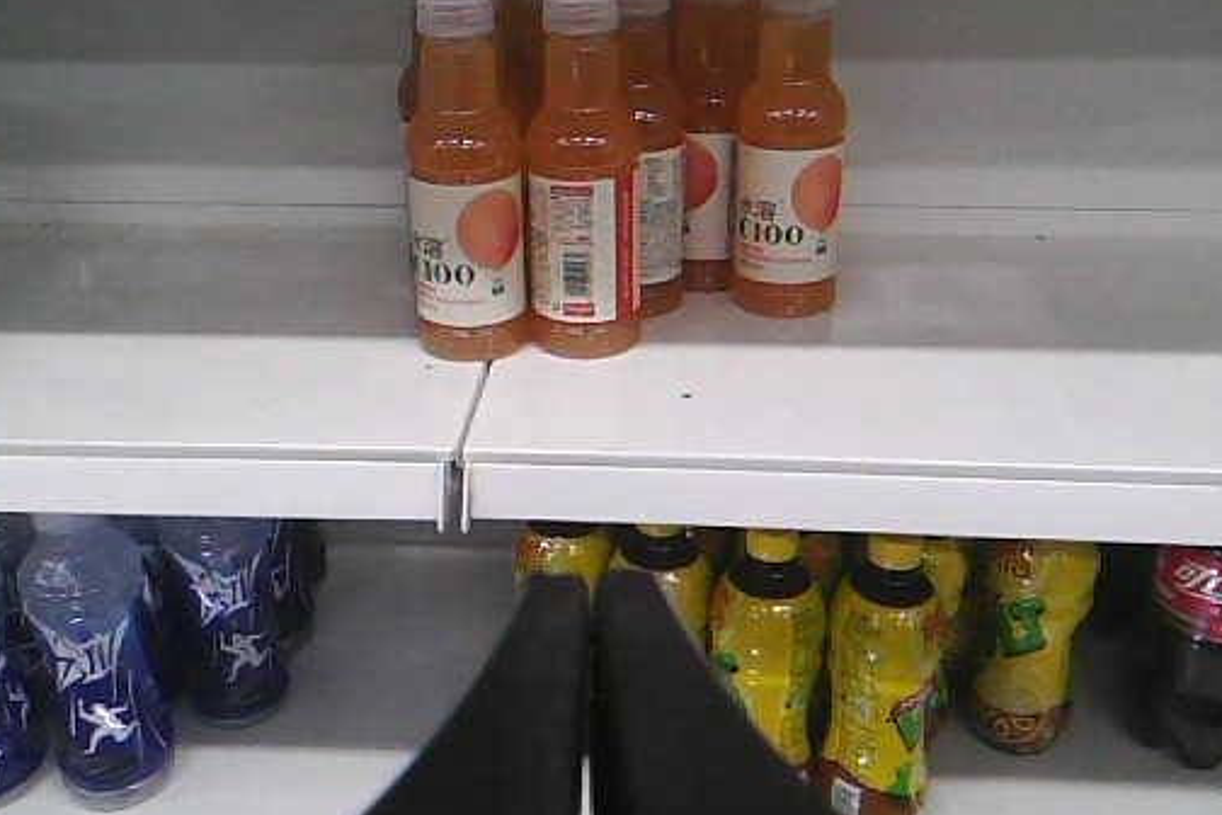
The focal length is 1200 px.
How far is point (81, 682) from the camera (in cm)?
73.0
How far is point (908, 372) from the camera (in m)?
0.656
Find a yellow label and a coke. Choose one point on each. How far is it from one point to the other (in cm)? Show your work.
Yellow label: at (883, 646), depth ≈ 67.7 cm
Coke: at (1215, 614), depth ≈ 73.2 cm
Difference in the image plane ≈ 21.4 cm
Depth difference = 73.2 - 67.7 = 5.5 cm
Straight-line distance = √(difference in the image plane² + depth difference²) = √(21.4² + 5.5²) = 22.1 cm
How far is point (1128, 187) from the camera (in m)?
0.837
